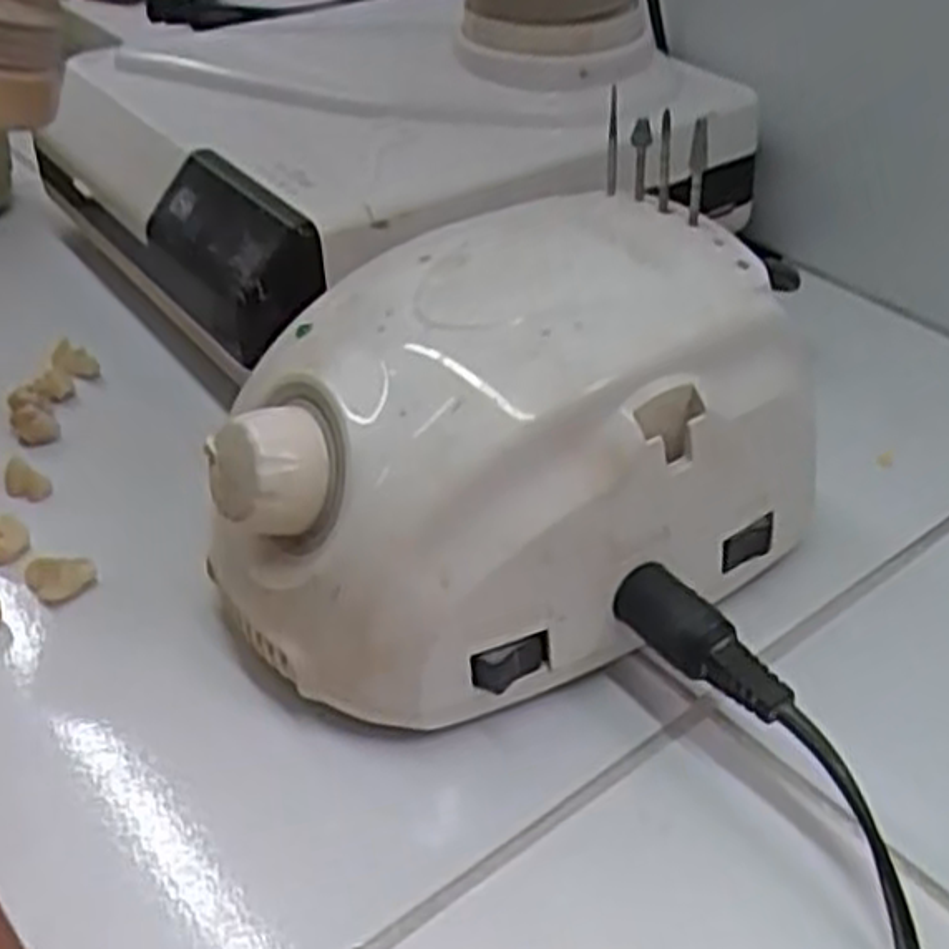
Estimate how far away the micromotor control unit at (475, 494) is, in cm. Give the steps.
Opposite edges: (218, 593), (792, 321)
True span ~ 15.8 cm
Span in pixels = sqrt((792 - 218)**2 + (593 - 321)**2) = 635 px
Focal length ~ 1140 px
Depth = focal length * true span / span in pixels = 1140 * 15.8 / 635 = 28.4 cm
